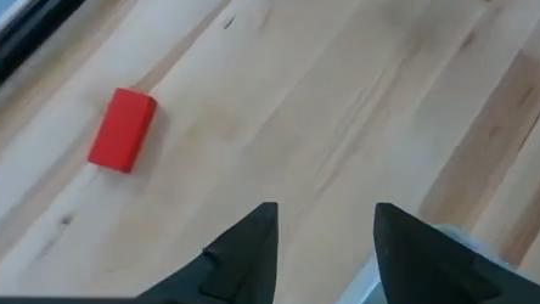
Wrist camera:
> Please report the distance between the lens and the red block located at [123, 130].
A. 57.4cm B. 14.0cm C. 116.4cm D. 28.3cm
D. 28.3cm
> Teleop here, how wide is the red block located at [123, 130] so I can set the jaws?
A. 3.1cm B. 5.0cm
A. 3.1cm
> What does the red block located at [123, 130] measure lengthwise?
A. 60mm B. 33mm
A. 60mm
